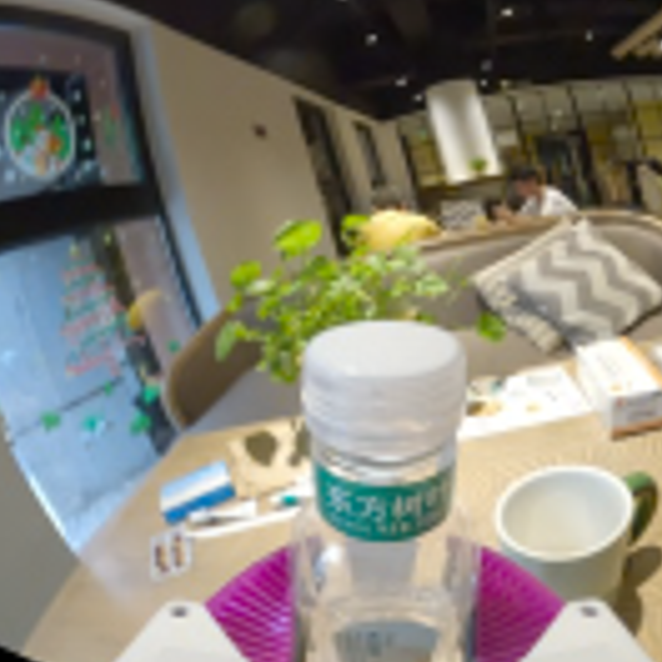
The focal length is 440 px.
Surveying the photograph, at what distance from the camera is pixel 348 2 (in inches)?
114.48

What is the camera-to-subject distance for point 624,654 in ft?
0.194

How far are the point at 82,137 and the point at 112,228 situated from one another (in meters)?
0.410

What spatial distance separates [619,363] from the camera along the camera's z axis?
43.2 cm

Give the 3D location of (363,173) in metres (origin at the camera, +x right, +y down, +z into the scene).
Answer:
(0.342, -1.872, 4.940)

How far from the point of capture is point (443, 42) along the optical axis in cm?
419.1

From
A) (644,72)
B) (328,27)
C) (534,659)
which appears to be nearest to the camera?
(534,659)

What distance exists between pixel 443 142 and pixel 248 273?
4.825 metres

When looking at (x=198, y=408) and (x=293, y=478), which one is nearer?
(x=293, y=478)

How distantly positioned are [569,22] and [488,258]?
4370 millimetres

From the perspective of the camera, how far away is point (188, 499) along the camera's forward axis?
0.504 m

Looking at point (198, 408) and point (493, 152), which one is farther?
point (493, 152)

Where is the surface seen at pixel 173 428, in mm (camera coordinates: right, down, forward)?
(-635, 370, 1633)

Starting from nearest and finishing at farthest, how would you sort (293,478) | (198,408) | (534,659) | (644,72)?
(534,659)
(293,478)
(198,408)
(644,72)

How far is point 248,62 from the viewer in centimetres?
274.2

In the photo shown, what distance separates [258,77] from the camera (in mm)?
2874

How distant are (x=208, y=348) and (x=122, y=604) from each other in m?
1.193

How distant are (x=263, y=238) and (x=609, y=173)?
16.711ft

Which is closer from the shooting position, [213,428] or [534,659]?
[534,659]

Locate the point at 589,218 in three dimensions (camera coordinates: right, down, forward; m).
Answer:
(0.912, -0.434, 1.351)

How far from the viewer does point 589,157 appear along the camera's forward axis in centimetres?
496.2

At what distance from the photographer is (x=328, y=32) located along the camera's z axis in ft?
10.588

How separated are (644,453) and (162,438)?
5.182 ft
